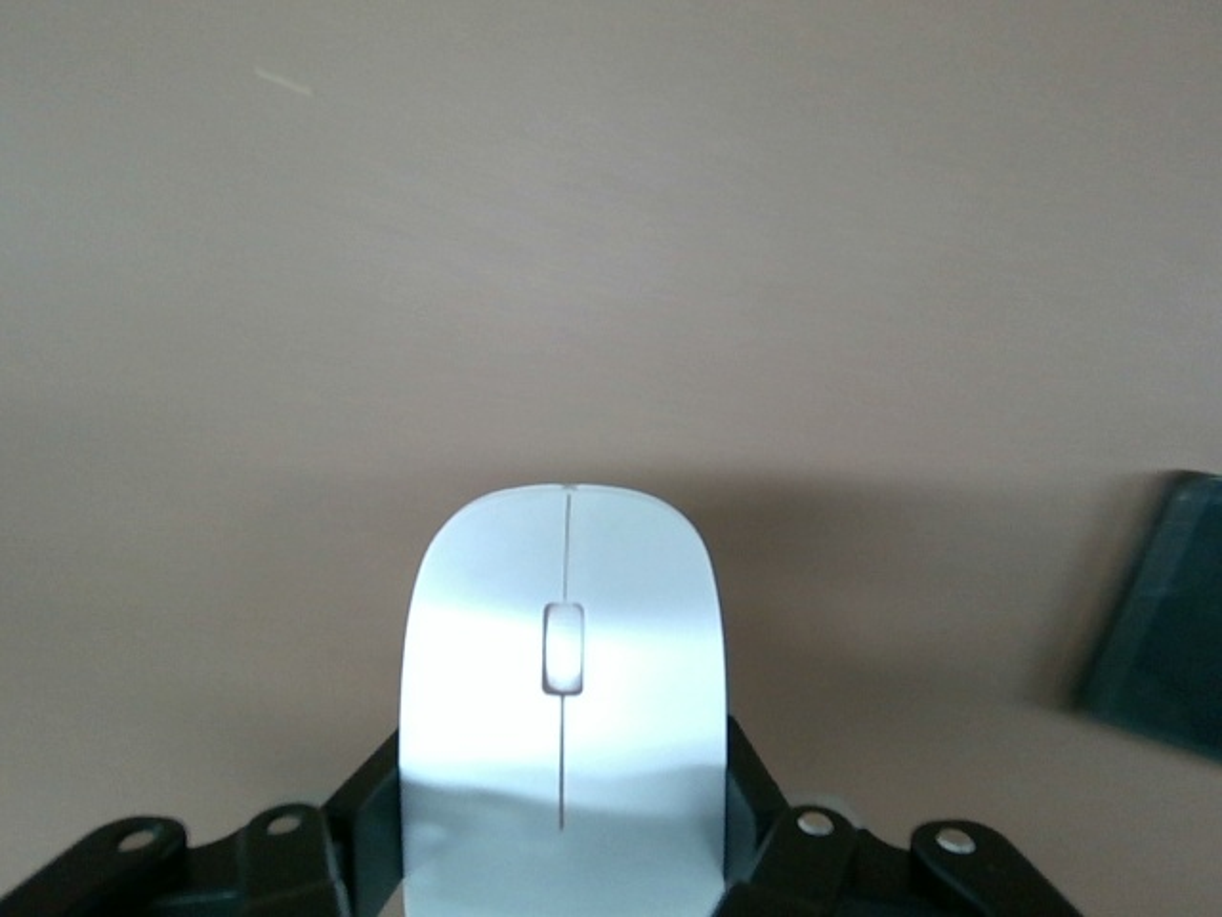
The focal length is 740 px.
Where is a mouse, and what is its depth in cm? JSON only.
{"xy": [562, 705], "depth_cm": 13.2}
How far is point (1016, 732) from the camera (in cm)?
24.6
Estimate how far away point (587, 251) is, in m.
0.232
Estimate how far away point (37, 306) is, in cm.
24.5
